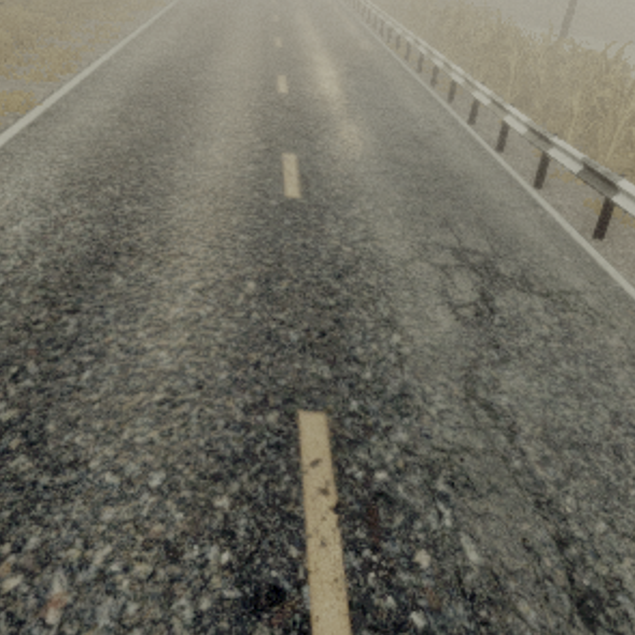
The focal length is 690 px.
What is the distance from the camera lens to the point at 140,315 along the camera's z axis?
17.4 feet

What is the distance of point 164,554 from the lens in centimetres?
337

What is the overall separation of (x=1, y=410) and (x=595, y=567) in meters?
3.49

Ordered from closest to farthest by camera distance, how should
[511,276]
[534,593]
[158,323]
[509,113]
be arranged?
[534,593]
[158,323]
[511,276]
[509,113]

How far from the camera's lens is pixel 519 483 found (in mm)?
4142

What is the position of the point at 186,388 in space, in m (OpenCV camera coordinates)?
(-0.85, 0.46, 4.55)

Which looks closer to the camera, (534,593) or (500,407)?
(534,593)

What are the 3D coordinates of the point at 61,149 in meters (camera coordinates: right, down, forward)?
(-3.15, -2.09, 8.64)

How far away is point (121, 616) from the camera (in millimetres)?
3058

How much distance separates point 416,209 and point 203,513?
5.51 meters

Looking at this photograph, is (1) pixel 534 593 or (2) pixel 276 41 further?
(2) pixel 276 41

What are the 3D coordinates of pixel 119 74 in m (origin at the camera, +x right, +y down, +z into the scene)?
(-3.66, -4.55, 12.93)

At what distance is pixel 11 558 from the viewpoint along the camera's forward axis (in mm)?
3266

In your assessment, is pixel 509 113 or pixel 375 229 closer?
pixel 375 229

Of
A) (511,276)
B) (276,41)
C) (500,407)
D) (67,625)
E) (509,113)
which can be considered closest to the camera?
(67,625)

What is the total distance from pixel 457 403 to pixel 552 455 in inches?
28.2

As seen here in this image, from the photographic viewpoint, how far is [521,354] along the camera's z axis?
556 centimetres

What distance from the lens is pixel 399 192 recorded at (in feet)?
28.8

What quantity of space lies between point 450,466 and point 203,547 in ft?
5.22

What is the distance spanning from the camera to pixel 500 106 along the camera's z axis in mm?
11896

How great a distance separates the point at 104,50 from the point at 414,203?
10.4 m

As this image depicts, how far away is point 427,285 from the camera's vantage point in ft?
21.1

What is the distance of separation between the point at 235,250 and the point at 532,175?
6.76 m
